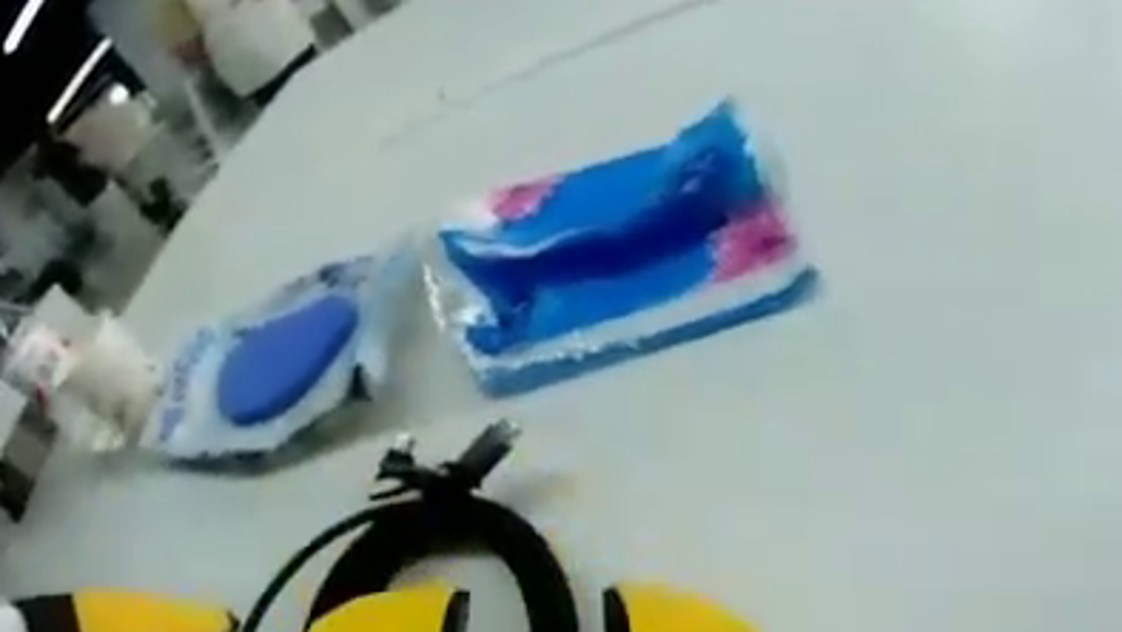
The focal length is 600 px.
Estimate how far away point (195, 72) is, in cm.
191.9
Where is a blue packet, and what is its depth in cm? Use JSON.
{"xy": [622, 243], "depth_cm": 21.4}
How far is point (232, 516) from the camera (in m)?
0.253
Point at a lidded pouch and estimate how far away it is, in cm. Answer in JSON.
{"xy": [263, 368], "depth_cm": 30.5}
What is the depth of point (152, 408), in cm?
34.5
